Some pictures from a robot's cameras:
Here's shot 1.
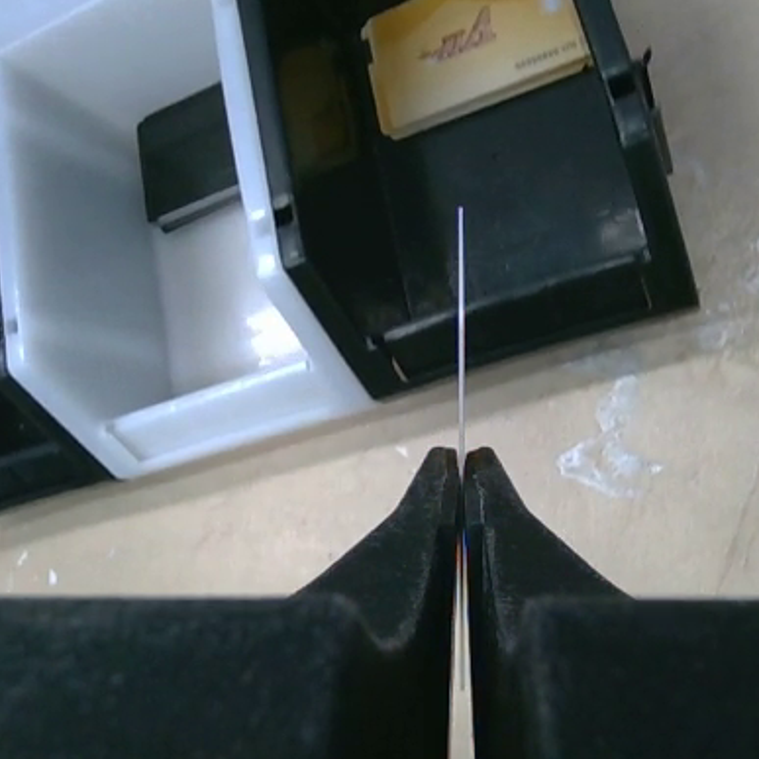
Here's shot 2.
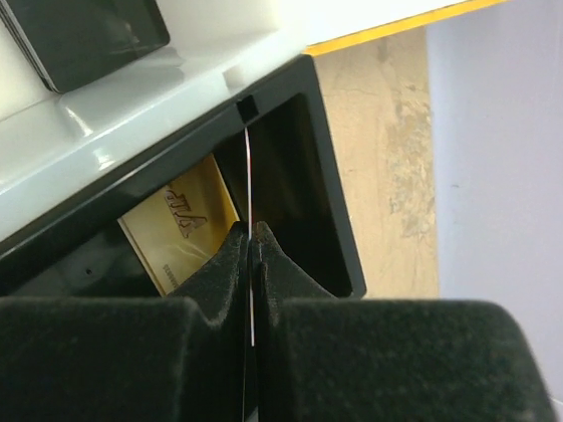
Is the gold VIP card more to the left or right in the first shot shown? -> Right
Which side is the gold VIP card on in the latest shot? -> Left
